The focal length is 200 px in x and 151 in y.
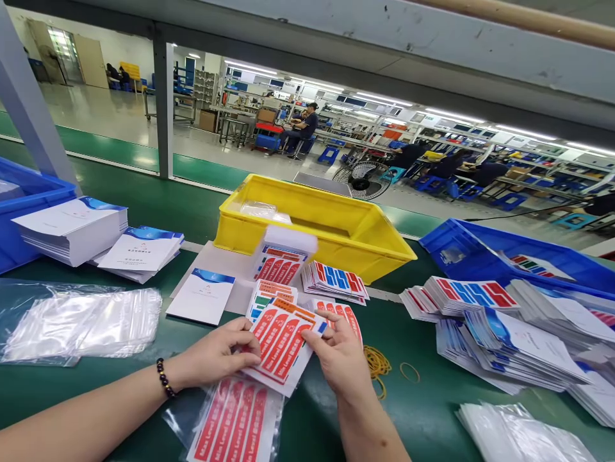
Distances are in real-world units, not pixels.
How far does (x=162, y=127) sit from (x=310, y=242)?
711mm

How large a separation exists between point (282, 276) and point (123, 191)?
0.789 meters

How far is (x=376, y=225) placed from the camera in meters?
0.718

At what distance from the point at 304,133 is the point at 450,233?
14.853 feet

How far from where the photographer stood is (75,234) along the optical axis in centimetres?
23.8

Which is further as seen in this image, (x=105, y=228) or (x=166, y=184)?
(x=166, y=184)

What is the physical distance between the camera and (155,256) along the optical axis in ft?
1.077

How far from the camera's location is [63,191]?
0.878 feet

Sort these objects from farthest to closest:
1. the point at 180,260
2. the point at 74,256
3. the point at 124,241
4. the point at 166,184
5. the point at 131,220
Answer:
the point at 166,184 → the point at 131,220 → the point at 180,260 → the point at 124,241 → the point at 74,256

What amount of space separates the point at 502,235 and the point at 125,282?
140.9 centimetres

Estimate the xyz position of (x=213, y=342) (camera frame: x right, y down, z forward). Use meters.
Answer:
(-0.117, 0.190, 0.236)

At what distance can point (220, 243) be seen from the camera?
51.0cm

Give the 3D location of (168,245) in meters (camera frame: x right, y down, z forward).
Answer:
(-0.285, 0.039, 0.361)

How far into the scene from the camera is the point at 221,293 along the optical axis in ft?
1.262

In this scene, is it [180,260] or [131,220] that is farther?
[131,220]

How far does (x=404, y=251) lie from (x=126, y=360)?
0.607m

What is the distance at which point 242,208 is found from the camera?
69.5 centimetres

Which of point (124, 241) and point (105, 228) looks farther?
point (124, 241)

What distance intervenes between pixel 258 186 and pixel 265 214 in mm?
137

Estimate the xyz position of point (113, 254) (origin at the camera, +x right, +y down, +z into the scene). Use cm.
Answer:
(-35.2, 5.9, 29.2)

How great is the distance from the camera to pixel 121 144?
11.872 feet

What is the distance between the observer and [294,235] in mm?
444

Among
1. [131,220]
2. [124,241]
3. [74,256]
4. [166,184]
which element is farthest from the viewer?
[166,184]
